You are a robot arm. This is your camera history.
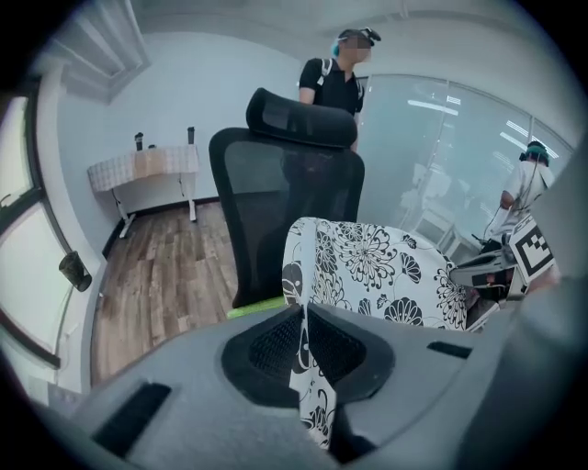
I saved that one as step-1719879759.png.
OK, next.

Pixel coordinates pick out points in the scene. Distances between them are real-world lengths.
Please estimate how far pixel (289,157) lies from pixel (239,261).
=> about 32.3 centimeters
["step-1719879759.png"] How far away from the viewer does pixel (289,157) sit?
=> about 36.5 centimeters
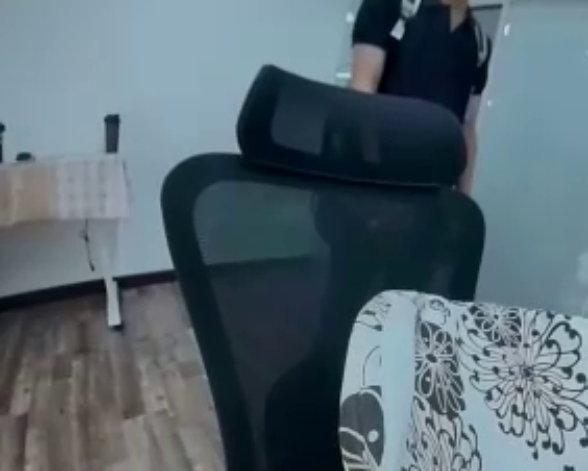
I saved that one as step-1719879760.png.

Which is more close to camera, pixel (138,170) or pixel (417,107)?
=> pixel (417,107)
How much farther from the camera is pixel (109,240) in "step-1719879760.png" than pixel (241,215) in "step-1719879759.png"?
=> 152.6 centimeters
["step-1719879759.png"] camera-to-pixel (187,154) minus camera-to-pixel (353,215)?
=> about 55.9 centimeters
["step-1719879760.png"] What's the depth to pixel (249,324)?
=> about 39.5 centimeters
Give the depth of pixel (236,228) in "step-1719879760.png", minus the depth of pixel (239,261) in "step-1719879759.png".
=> 6.0 centimeters
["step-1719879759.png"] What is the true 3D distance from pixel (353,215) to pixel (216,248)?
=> about 123.9 centimeters
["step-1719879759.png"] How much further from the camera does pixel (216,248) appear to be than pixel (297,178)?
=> about 83.9 centimeters
